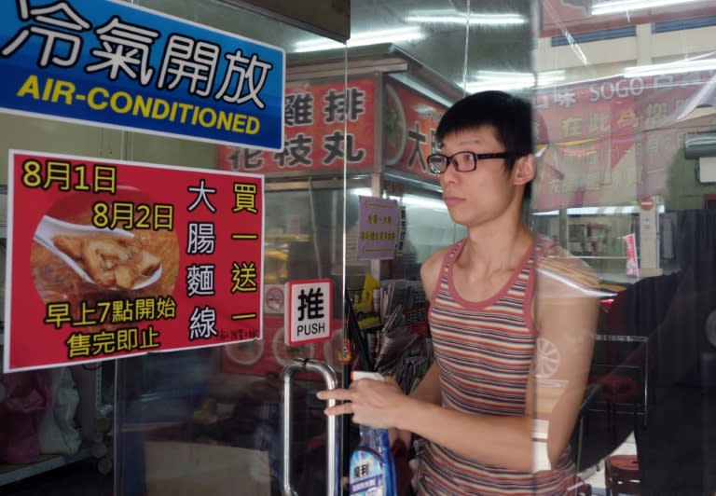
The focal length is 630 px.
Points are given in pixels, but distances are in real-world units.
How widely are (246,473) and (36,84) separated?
3.33 feet

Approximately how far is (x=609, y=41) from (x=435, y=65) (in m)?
3.12

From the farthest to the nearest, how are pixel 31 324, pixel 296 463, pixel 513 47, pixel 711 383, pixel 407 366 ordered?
1. pixel 407 366
2. pixel 513 47
3. pixel 296 463
4. pixel 31 324
5. pixel 711 383

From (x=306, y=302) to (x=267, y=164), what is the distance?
0.39 m

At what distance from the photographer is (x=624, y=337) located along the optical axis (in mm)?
921

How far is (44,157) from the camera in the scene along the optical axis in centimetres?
114

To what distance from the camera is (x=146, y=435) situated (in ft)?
4.52

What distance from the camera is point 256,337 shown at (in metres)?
1.51

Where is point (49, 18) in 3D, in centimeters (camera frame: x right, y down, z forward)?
(-56, -42, 113)

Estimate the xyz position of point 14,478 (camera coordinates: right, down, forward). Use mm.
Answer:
(-625, 420, 1143)

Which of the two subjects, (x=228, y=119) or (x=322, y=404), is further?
(x=322, y=404)

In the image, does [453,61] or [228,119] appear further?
[453,61]

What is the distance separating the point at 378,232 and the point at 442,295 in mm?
1568

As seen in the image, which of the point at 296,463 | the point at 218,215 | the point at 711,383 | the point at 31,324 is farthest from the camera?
the point at 296,463

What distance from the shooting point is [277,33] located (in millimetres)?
1559

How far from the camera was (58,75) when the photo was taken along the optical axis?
115 cm

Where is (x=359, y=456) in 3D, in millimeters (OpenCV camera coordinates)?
(3, 500, 1508)

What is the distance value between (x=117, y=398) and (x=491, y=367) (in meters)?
0.81

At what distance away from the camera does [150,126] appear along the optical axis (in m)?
1.29

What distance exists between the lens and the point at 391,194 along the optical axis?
3.24 meters

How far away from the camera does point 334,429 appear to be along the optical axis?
63.6 inches

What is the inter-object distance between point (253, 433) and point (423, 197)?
2258 millimetres

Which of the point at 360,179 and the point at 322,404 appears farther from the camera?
the point at 360,179
